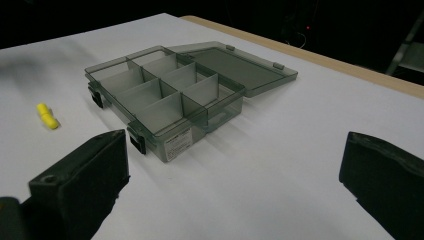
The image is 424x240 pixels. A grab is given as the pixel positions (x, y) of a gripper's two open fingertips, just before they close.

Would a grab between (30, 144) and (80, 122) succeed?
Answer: No

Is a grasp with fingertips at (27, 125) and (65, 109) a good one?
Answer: Yes

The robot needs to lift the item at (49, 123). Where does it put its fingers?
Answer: [[34, 125], [61, 113]]

